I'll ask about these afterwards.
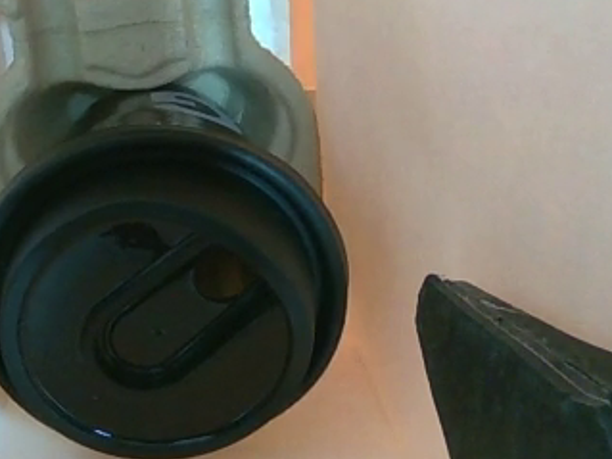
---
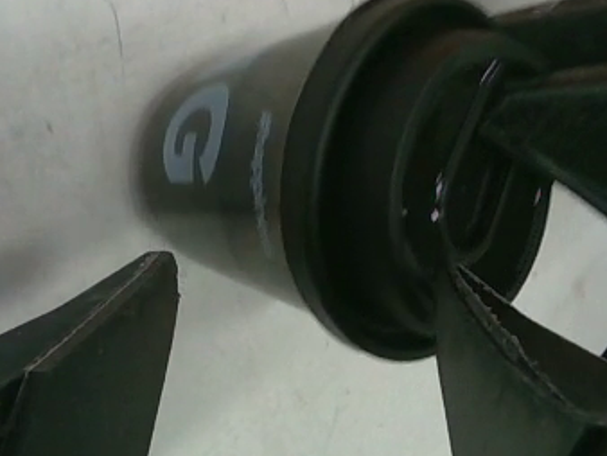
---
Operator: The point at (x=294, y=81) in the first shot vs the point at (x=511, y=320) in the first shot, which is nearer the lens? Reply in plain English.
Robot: Looks like the point at (x=511, y=320) in the first shot.
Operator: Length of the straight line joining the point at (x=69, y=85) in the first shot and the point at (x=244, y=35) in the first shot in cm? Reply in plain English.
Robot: approx 5.0 centimetres
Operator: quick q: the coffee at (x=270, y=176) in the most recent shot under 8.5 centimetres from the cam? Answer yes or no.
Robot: no
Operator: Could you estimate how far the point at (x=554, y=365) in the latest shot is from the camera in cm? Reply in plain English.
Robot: Its depth is about 8.9 centimetres.
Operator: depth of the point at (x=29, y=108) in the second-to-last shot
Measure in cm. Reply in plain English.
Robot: 20.2 centimetres, roughly.
